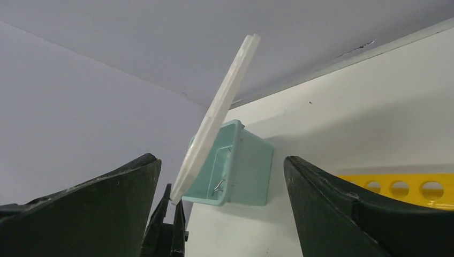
How should the gripper move laterally to line up with the teal tub at (232, 179): to the right or to the left?
(1) left
(2) right
Answer: 2
Which side of the yellow tube rack at (432, 197) are the gripper jaws on in the image, right or left?
(1) left
(2) right
Answer: 1
If the gripper moves 7 cm straight forward, do its fingertips overshoot the position level with the teal tub at (232, 179)?
(1) No
(2) Yes
Answer: 1
The teal tub at (232, 179) is the goal; which way does the yellow tube rack at (432, 197) move relative to the camera: farther or closer?
(1) closer
(2) farther
Answer: 2
